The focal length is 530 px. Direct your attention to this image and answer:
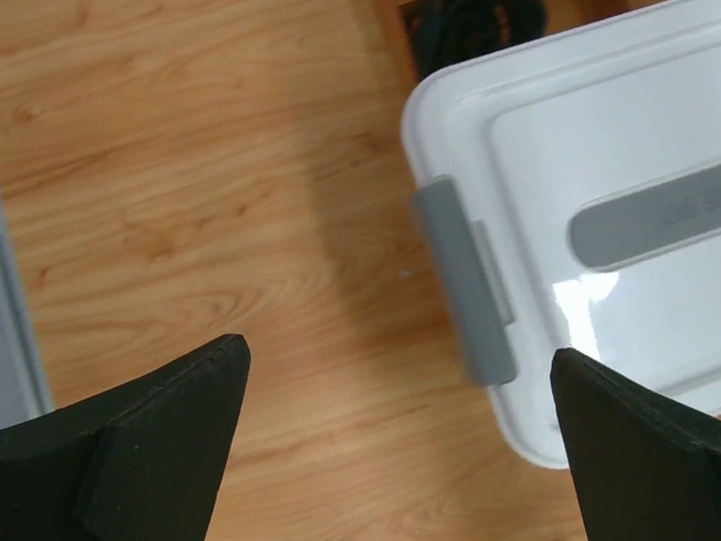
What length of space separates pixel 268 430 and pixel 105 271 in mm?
176

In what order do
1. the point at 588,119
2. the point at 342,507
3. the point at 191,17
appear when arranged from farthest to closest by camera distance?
the point at 191,17 → the point at 342,507 → the point at 588,119

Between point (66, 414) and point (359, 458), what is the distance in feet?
1.12

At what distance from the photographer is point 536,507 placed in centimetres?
40.1

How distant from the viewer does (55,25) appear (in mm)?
435

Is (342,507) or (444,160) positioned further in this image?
(342,507)

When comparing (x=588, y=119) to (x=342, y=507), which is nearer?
(x=588, y=119)

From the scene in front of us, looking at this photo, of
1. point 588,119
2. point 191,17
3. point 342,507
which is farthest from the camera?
point 191,17

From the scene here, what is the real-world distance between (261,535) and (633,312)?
32.0 cm

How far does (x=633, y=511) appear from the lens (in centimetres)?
9.1

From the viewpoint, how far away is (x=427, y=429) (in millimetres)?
407

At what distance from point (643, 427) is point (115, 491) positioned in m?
0.09

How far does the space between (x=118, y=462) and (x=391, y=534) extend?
0.37 m

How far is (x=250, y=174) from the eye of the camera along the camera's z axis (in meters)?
0.42

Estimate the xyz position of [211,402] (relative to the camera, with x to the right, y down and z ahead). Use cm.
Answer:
(-3.4, 3.1, 12.4)

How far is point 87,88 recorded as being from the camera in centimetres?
43.1

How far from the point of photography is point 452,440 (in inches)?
16.00

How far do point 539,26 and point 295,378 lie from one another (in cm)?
31.1

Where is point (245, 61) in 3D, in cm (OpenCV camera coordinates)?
(-9.0, -16.5, 43.0)

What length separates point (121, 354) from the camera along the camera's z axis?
0.42 m

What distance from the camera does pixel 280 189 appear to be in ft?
1.39

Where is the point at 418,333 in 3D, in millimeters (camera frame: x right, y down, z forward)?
(46, 50, 413)
